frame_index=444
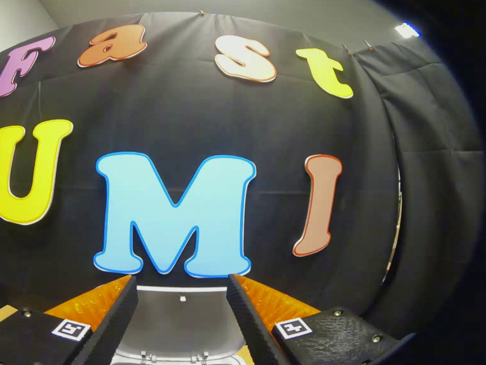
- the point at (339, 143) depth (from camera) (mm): 527
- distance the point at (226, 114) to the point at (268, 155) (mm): 138
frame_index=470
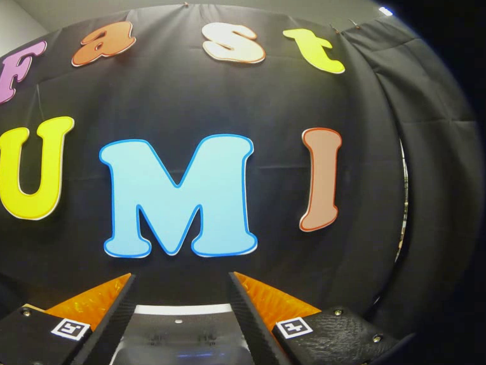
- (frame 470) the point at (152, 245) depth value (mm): 373
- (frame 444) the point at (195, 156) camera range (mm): 397
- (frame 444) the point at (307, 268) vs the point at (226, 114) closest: point at (226, 114)
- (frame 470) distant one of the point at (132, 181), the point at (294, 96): point at (294, 96)
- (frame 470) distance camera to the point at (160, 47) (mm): 398
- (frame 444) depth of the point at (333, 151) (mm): 516
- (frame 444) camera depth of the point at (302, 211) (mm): 476
